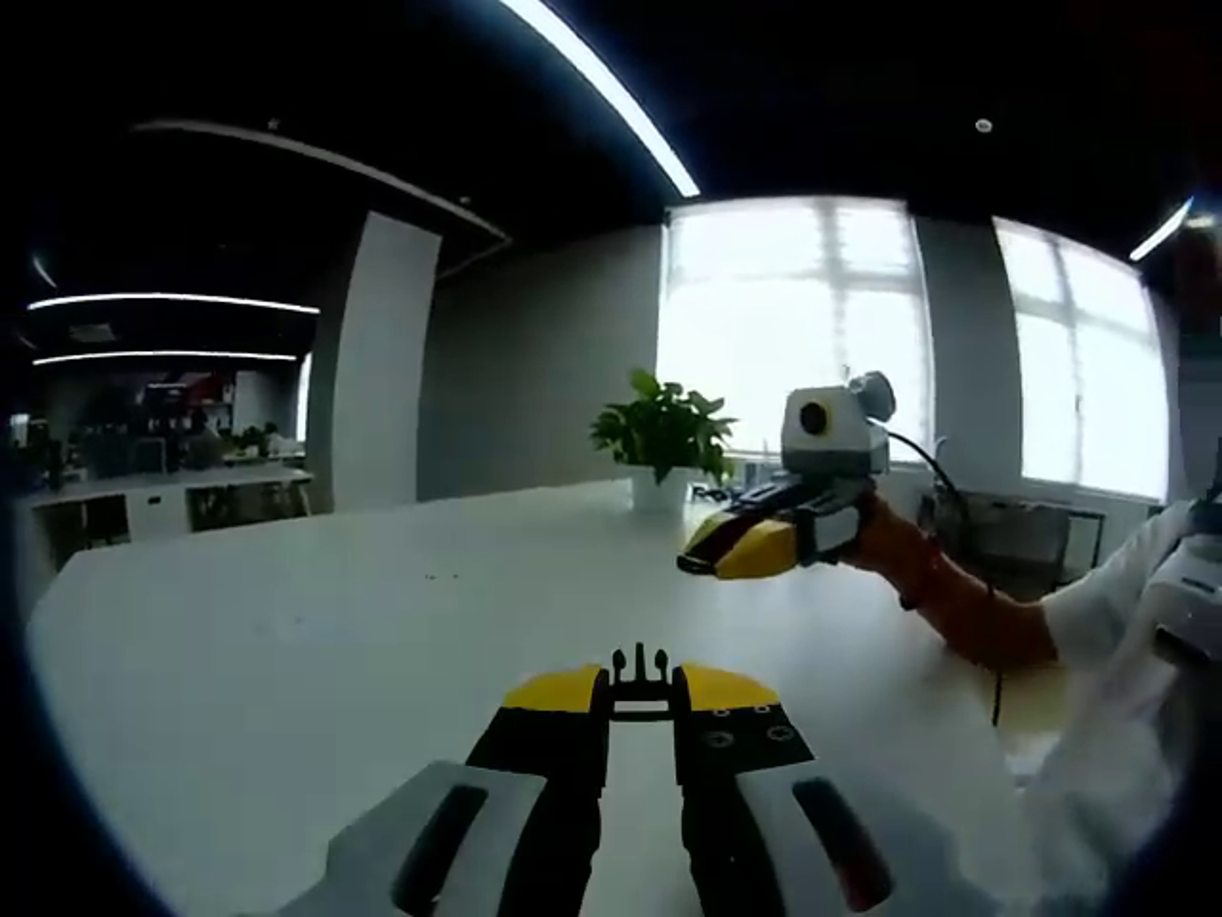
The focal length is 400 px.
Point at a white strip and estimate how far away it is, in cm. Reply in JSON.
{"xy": [652, 142], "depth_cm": 159.0}
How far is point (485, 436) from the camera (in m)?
3.185
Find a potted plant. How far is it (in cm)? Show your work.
Pixel: (669, 434)
Edges: (620, 463), (720, 400)
Size in the image = √((720 − 620)² + (463 − 400)²) = 118 px
Real size ≈ 30.1 cm
Distance from the camera = focal length × real size / size in the image = 400 × 30.1 / 118 = 102.0 cm
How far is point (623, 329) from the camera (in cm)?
262.3
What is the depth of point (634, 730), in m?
0.225
